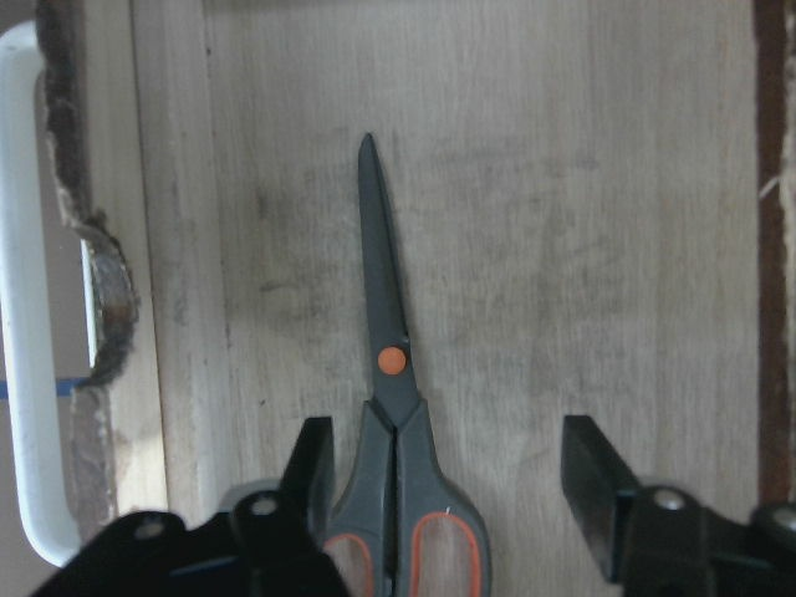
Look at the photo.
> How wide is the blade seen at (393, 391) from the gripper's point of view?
Close to 1.2 centimetres.
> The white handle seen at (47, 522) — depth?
Close to 17.6 centimetres.
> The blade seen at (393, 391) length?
Around 9.6 centimetres, longest side.
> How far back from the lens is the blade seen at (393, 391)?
Estimated at 20.7 centimetres.
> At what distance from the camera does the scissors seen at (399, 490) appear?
It's 20.6 centimetres away.
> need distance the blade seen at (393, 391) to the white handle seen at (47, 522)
Around 11.5 centimetres.
